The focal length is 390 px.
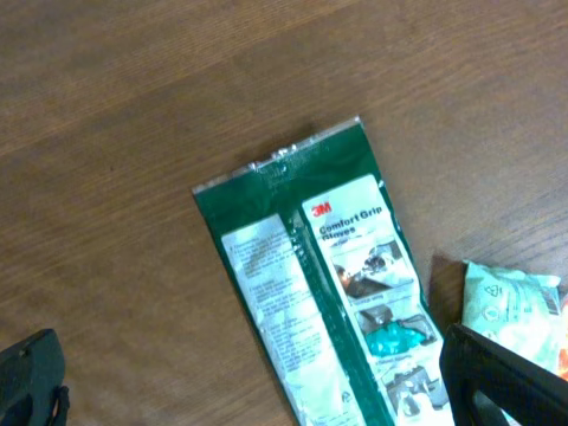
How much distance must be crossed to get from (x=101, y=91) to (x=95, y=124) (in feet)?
0.09

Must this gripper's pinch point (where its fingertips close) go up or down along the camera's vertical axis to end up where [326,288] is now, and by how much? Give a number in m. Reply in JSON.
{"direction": "down", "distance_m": 0.025}

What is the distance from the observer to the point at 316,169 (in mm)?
306

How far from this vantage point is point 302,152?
307 millimetres

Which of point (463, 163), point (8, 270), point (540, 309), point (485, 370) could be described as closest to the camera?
point (485, 370)

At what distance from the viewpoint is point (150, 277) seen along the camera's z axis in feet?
0.99

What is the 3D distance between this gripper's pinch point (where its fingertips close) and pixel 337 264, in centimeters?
21.5

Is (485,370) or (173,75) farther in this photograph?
(173,75)

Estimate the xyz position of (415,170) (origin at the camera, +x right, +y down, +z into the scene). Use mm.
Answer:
(112, -36, 339)

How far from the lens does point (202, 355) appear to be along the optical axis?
0.31m

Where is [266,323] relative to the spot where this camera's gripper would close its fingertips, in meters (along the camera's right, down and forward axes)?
(-0.006, 0.054, 0.209)

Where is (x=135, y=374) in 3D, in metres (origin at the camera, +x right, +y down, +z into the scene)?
(-0.119, 0.129, 0.297)

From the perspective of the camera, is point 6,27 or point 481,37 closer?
point 6,27

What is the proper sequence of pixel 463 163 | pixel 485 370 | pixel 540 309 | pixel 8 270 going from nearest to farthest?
pixel 485 370 < pixel 8 270 < pixel 540 309 < pixel 463 163

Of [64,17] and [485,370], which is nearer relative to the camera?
[485,370]

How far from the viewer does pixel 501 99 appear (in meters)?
0.35

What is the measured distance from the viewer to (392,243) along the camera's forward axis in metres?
0.30

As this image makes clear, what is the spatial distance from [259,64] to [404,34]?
0.425ft

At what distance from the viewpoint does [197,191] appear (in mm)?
307

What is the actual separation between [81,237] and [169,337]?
10.7cm

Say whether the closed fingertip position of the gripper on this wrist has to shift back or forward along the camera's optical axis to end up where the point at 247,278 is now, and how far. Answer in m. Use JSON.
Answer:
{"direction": "forward", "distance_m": 0.209}

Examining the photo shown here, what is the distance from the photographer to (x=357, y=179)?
0.30m

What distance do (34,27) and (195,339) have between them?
283 mm

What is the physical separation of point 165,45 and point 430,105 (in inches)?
9.10

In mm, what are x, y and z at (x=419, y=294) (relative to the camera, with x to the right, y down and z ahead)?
(104, 63, 306)

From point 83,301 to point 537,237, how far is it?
39.0cm

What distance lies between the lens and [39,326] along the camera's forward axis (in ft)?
0.94
